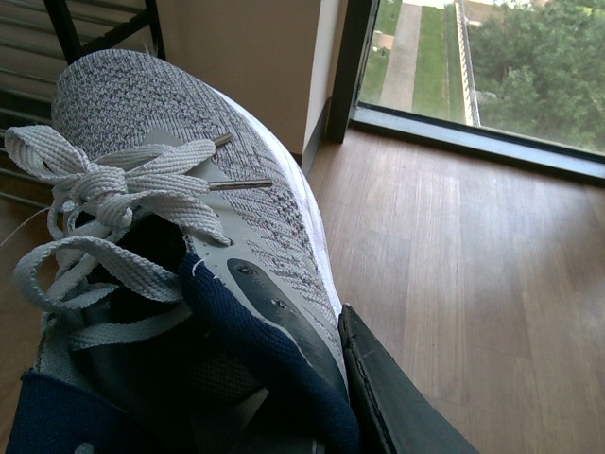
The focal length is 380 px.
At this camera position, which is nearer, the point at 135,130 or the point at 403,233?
the point at 135,130

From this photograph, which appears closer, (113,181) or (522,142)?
(113,181)

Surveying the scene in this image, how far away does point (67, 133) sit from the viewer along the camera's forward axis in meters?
0.142

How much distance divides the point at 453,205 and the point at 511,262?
0.615 ft

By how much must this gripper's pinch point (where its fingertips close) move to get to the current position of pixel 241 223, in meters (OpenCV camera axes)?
(-0.024, -0.025, 0.001)

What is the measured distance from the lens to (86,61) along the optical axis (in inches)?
6.02

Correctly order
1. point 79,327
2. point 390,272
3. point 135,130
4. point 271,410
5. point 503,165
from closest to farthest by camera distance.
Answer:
1. point 271,410
2. point 79,327
3. point 135,130
4. point 390,272
5. point 503,165

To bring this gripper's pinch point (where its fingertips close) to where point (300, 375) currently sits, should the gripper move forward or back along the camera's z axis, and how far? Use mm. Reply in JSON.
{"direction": "back", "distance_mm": 40}

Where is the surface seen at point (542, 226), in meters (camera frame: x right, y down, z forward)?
(0.574, -0.012, 0.895)

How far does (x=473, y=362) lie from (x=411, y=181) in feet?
1.566

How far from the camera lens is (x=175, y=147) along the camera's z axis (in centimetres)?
12.9

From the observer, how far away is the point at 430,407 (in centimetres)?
6.4

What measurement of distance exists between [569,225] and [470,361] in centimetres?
51.7

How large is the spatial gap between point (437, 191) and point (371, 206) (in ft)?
0.648

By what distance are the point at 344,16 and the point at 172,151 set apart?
82.9 cm

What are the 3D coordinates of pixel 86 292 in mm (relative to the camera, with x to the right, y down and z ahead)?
(-54, 15, 94)

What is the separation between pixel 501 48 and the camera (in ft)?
3.426

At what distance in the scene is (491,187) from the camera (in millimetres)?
986

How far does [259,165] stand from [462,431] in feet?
1.968

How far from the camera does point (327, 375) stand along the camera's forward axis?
6.8 centimetres

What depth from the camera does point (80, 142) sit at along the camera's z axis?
0.138m

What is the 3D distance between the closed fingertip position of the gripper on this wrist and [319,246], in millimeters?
30

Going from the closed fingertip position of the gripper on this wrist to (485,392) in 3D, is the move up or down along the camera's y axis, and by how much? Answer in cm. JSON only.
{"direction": "down", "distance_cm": 23.8}

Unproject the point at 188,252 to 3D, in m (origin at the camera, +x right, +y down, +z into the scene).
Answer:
(-0.024, 0.004, 0.080)

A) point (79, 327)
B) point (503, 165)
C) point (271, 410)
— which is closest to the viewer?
point (271, 410)

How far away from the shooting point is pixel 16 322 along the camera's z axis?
622 millimetres
